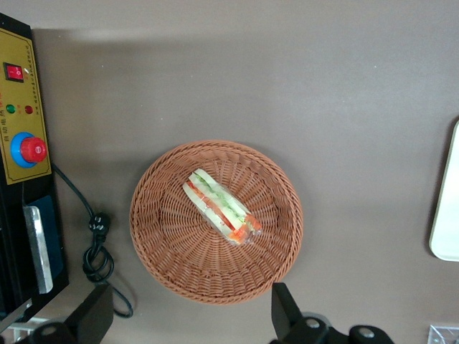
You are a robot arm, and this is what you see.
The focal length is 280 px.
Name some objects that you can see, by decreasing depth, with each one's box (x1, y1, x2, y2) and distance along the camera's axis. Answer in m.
- brown wicker basket: [130, 140, 303, 305]; 0.523 m
- black power cord: [52, 163, 133, 318]; 0.509 m
- black yellow control box: [0, 28, 51, 185]; 0.445 m
- wrapped sandwich: [183, 169, 261, 244]; 0.416 m

